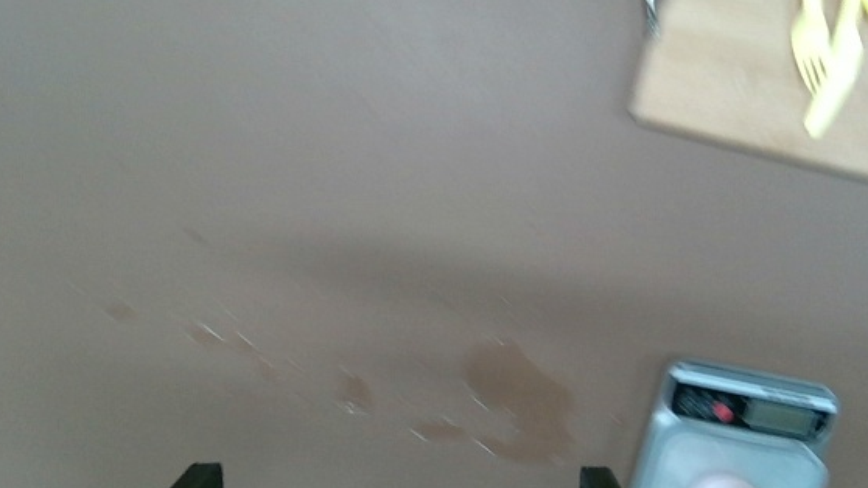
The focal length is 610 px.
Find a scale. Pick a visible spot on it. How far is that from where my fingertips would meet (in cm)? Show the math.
Where the fingertips would meet: pixel (404, 480), depth ≈ 16.4 cm
Scale: pixel (753, 425), depth ≈ 49.8 cm
Ahead = object depth - fingertip depth = 49.8 - 16.4 = 33.4 cm
Right of the fingertips ≈ 26.9 cm
Down from the fingertips ≈ 8.2 cm
Distance = √(ahead² + right² + down²) = √(33.4² + 26.9² + 8.2²) = 43.7 cm
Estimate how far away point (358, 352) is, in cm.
51.1
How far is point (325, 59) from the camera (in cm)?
46.4
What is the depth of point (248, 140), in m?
0.477
